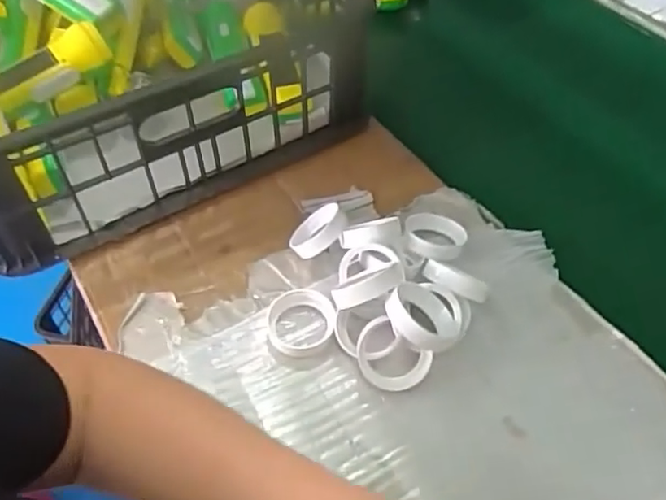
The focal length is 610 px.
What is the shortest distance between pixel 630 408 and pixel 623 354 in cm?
4.5

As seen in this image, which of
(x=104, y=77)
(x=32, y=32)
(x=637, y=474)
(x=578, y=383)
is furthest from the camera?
(x=32, y=32)

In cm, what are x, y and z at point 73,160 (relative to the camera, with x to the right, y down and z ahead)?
(-25.4, -8.7, 59.1)

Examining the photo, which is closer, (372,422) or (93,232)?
(372,422)

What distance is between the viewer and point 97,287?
1.670ft

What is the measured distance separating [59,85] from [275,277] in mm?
283

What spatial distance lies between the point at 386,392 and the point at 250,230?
7.78 inches

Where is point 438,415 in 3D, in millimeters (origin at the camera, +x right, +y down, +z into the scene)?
(75, 118, 433)

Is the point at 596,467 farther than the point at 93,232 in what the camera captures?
No

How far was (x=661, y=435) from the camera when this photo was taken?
0.420 m

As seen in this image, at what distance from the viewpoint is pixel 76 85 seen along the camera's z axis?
0.590 metres

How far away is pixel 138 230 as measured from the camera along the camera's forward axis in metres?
0.546

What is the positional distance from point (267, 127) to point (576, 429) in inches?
14.37

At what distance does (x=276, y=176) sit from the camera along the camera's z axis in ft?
1.931

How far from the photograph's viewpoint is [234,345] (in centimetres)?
46.8

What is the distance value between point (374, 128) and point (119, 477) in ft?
1.406

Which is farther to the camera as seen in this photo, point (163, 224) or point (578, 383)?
point (163, 224)

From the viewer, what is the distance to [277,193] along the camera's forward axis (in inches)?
22.68

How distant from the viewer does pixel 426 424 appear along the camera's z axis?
0.429m

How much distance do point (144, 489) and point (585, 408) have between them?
0.302 metres

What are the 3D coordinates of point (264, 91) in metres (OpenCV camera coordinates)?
(-0.070, -0.161, 0.616)

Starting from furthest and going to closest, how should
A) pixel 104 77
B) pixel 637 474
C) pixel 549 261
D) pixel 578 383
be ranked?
pixel 104 77
pixel 549 261
pixel 578 383
pixel 637 474

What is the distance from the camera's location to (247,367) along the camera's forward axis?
17.91 inches
